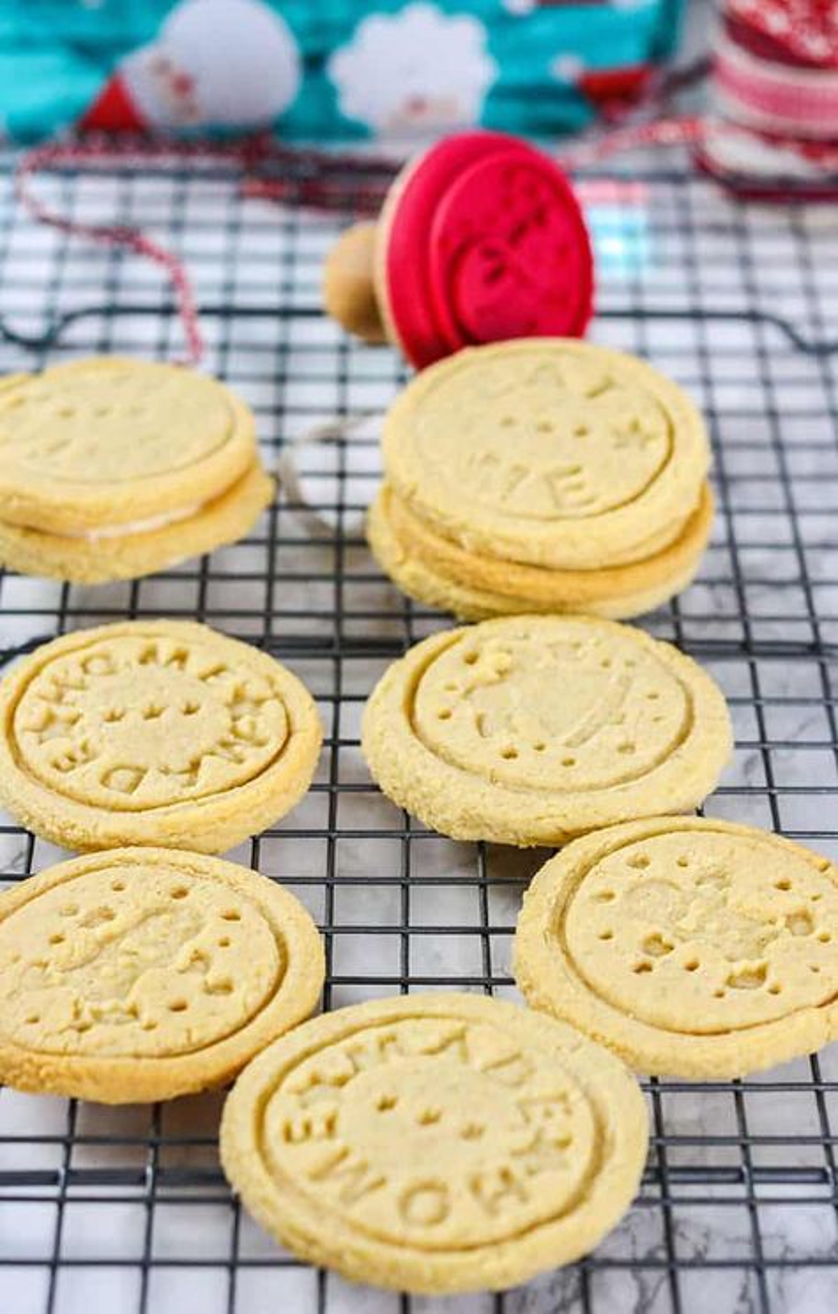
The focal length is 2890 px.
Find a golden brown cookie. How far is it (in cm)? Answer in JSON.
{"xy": [437, 1143], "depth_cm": 51.4}
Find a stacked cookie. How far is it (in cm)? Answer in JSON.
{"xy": [541, 483], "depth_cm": 63.5}
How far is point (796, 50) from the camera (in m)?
0.77
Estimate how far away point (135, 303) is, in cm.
76.4
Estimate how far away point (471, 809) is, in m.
0.58
